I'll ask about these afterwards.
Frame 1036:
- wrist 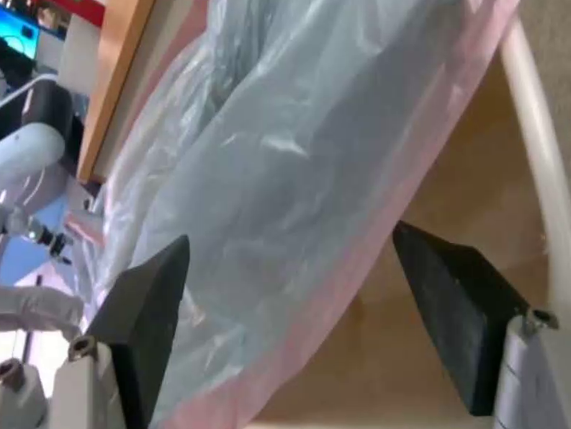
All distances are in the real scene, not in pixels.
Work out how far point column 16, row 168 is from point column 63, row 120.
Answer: Approx. 0.22 metres
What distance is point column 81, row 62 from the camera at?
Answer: Approx. 1.07 metres
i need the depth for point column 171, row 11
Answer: Approx. 0.37 metres
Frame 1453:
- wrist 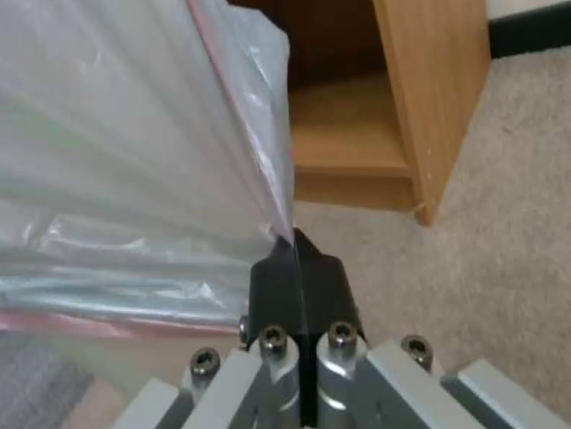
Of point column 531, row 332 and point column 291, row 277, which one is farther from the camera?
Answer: Point column 531, row 332
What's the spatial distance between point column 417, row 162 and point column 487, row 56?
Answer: Approx. 0.29 metres
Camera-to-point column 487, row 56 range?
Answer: Approx. 0.61 metres
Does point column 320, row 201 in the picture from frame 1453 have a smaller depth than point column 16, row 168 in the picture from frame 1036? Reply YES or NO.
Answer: YES
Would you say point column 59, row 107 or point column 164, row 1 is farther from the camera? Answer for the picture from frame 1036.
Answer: Point column 59, row 107
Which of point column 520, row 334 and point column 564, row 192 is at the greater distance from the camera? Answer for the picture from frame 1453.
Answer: Point column 564, row 192
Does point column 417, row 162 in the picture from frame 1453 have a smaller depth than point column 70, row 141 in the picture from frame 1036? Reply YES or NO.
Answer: YES
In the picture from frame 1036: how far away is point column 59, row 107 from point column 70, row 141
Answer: Approx. 0.11 metres
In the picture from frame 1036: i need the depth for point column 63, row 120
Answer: Approx. 1.37 metres
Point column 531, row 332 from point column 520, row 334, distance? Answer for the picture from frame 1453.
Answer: Approx. 0.01 metres
